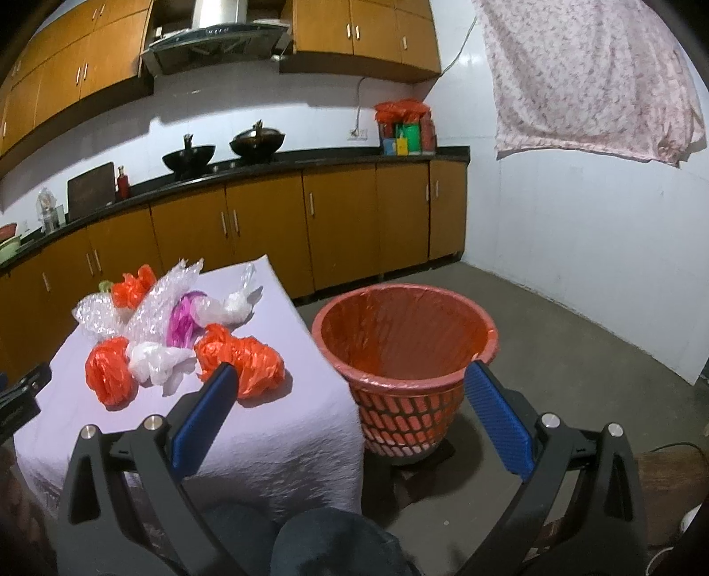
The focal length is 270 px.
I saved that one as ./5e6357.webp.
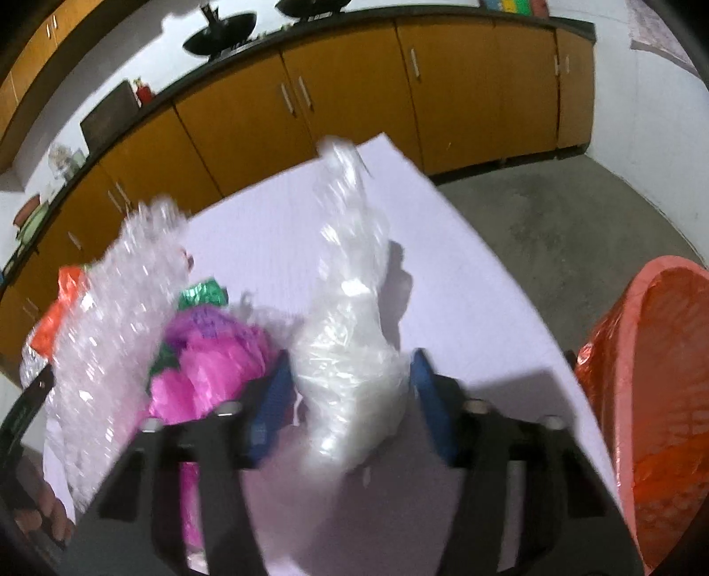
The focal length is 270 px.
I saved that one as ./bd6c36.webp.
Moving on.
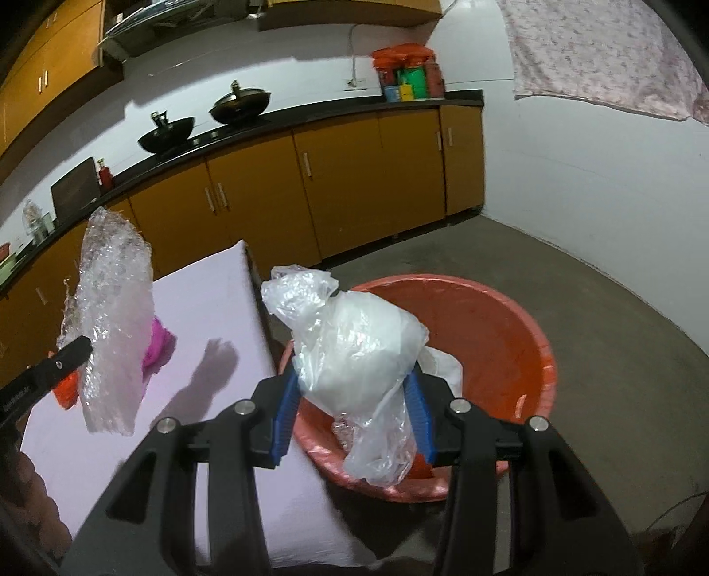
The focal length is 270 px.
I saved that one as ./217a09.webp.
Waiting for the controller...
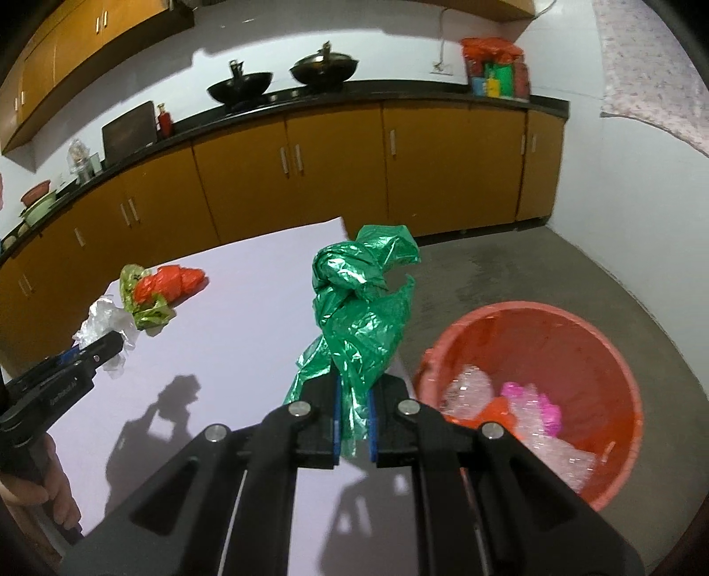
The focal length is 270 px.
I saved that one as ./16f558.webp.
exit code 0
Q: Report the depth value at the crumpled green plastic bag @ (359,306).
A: 10.5 cm.
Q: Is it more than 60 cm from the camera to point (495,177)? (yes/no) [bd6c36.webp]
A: Yes.
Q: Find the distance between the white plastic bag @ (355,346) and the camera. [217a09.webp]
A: 9.5 cm.
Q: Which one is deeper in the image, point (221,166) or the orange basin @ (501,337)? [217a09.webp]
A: Point (221,166).
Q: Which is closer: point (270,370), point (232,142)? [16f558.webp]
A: Point (270,370).
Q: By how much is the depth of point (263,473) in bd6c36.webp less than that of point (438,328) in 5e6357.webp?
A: 38.8 cm.
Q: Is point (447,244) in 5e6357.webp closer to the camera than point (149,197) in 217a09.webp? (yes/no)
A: No.
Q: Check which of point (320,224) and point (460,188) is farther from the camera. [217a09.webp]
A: Point (460,188).
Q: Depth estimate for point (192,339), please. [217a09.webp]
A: 32.3 cm.
